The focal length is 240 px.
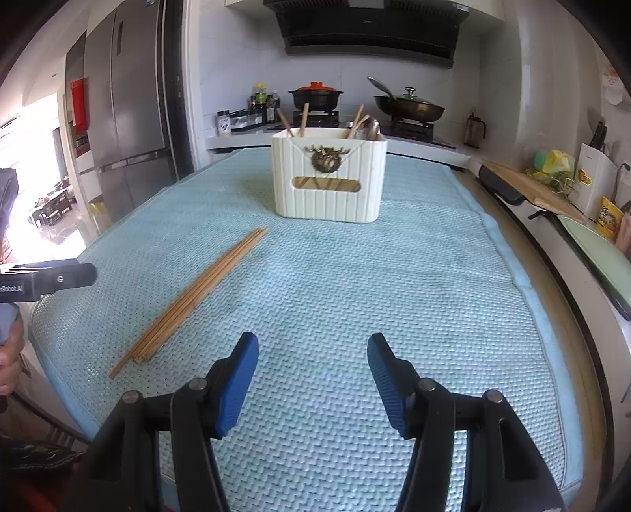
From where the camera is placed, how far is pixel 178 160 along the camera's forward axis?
33.68 inches

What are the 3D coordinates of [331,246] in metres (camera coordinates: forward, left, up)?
(0.305, -0.025, 0.033)

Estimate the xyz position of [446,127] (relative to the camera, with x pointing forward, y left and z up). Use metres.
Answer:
(1.011, -0.741, 0.800)

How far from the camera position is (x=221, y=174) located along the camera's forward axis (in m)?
0.58

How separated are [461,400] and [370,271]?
0.21 m

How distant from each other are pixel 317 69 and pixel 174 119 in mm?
817

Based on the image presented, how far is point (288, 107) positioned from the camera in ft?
3.84

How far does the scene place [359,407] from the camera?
0.496 ft

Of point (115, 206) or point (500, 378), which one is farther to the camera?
point (115, 206)

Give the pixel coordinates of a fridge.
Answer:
[126, 110]

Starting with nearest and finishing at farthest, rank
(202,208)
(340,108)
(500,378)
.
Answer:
1. (500,378)
2. (202,208)
3. (340,108)

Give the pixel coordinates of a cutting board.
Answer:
(529,189)

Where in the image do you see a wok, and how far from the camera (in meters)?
[408,106], 0.730 meters

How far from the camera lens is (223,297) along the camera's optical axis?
0.24m

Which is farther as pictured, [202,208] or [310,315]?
[202,208]

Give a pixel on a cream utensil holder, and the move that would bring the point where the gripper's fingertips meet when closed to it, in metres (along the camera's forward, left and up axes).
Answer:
(329, 177), offset (0.183, -0.023, 0.166)

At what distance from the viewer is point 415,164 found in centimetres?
64.5

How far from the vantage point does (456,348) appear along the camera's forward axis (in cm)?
18.4

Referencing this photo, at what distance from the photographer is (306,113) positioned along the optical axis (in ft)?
1.22

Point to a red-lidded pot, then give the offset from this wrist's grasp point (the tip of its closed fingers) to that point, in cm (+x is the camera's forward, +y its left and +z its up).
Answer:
(316, 96), offset (71.6, -1.7, 79.5)

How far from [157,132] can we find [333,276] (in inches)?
42.83

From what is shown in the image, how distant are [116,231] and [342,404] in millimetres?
503
